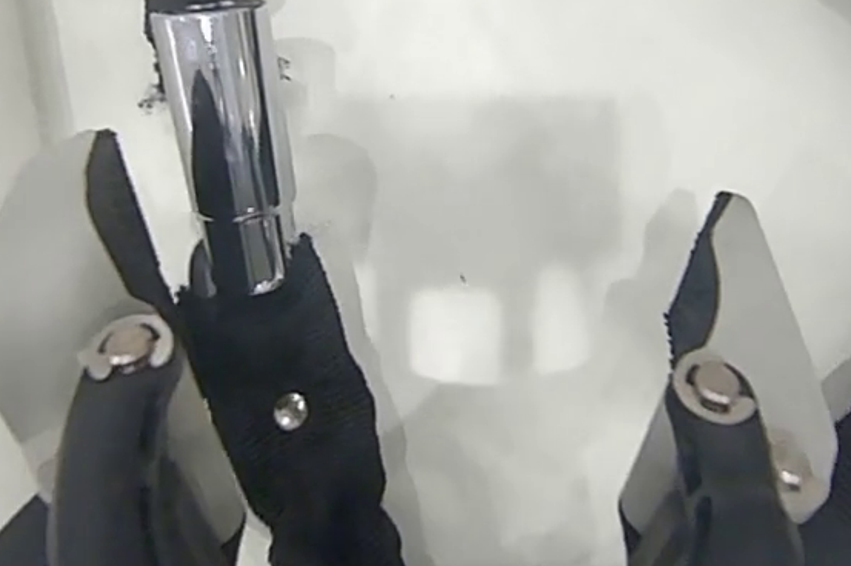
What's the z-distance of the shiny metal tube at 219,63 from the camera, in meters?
0.116 meters or so.

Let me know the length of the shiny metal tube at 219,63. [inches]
About 1.9 inches, I think.

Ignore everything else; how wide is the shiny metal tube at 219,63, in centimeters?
Roughly 1.7 centimeters.

